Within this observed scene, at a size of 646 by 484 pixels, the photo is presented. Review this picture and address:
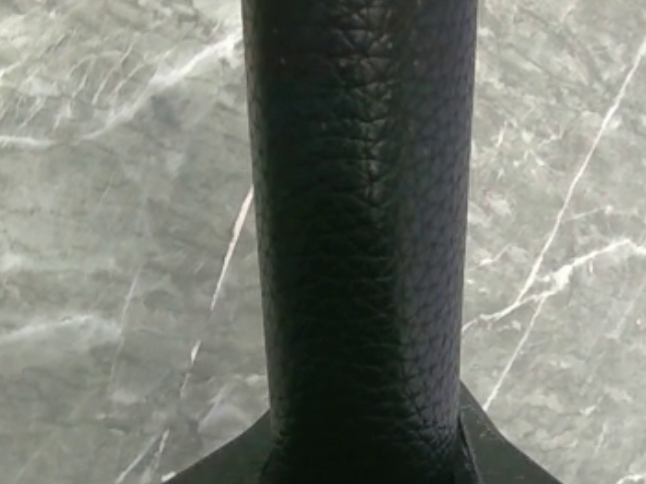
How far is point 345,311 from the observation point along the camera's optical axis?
0.295ft

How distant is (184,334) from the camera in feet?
1.046

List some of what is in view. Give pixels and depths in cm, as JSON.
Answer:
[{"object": "black leather pouch", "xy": [361, 137], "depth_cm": 8.5}]

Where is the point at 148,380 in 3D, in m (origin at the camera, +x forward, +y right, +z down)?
(0.310, -0.073, 0.059)

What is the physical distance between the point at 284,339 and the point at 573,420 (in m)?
0.435

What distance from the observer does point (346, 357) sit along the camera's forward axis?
0.300ft

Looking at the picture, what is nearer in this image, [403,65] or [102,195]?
[403,65]

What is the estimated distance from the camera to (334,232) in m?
0.088

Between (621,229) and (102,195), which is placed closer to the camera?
(102,195)

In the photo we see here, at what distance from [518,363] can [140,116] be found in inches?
10.58

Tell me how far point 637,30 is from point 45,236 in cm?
42.2

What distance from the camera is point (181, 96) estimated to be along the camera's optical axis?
1.041ft

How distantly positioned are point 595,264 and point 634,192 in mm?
68

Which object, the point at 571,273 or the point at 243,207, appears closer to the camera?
the point at 243,207

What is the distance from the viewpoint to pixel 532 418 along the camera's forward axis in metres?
0.451

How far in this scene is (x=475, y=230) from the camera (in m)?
0.418

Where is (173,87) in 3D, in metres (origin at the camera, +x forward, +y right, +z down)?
(0.316, -0.061, -0.064)

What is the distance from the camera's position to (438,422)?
3.83 inches
